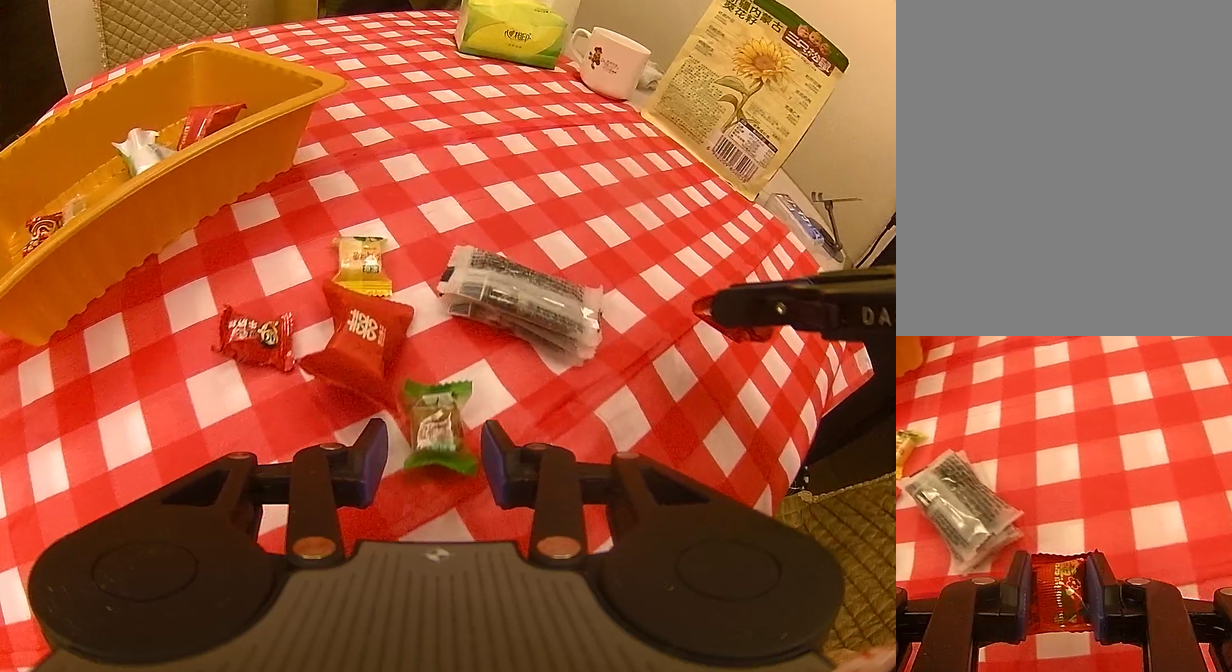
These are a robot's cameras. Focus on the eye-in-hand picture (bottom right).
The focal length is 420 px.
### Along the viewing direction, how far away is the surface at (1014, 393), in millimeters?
Around 321 millimeters

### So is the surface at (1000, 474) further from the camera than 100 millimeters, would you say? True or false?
True

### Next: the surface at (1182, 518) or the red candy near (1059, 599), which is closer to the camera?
The red candy near (1059, 599)

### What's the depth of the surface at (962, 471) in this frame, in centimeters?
Around 26.7 centimeters

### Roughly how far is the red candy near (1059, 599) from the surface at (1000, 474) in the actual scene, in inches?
Around 6.6 inches

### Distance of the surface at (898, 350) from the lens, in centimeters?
Around 34.6 centimeters

